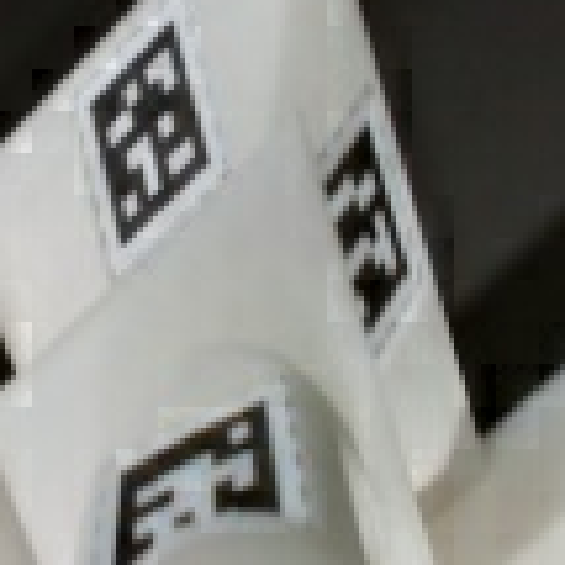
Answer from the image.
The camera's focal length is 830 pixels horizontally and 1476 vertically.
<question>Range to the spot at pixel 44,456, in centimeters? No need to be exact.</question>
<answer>13</answer>
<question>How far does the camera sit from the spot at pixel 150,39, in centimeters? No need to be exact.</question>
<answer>17</answer>
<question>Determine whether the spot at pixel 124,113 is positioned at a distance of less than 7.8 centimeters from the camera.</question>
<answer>No</answer>
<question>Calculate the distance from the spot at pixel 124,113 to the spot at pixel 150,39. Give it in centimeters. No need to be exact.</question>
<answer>1</answer>
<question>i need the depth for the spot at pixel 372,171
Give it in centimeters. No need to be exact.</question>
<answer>18</answer>
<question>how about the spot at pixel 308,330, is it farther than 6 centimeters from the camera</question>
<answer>Yes</answer>
